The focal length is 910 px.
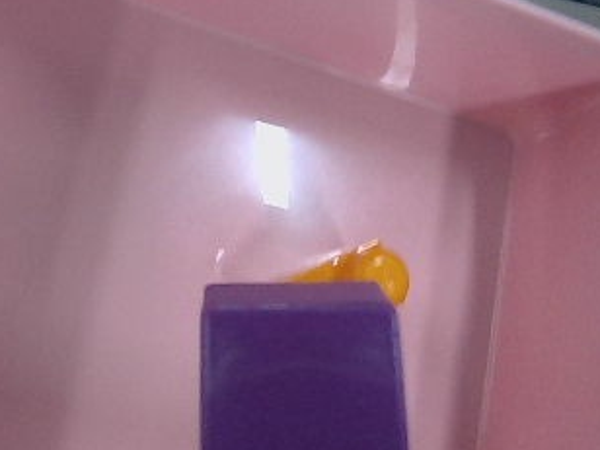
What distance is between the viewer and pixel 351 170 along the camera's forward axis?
45.9 centimetres

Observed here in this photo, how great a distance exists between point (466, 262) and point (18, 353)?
228 millimetres

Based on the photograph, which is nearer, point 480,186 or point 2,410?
point 2,410

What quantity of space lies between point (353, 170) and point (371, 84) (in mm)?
48

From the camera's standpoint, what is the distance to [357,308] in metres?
0.14

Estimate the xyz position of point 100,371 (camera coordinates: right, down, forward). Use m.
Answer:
(-0.087, 0.064, 0.396)

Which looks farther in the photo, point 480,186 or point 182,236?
point 480,186

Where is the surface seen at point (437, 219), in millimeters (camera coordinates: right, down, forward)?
(70, -3, 474)

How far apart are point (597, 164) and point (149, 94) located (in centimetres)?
21.4

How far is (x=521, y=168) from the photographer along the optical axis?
0.49 m

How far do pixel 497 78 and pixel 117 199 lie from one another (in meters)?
0.20

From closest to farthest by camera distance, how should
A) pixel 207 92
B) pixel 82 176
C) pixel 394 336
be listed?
pixel 394 336, pixel 82 176, pixel 207 92

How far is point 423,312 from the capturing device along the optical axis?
0.46 meters

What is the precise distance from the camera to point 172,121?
0.43 meters

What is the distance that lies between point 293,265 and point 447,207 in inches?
3.67

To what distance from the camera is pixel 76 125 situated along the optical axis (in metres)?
0.41

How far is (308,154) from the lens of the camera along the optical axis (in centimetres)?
45.1

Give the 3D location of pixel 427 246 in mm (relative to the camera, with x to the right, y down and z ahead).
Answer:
(65, 11, 469)

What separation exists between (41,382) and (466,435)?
0.21 m

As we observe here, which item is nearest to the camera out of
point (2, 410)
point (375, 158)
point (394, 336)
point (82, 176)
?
point (394, 336)

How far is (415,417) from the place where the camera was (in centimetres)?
45.1

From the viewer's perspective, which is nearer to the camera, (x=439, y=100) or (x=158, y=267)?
(x=158, y=267)

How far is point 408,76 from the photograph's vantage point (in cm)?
46.2
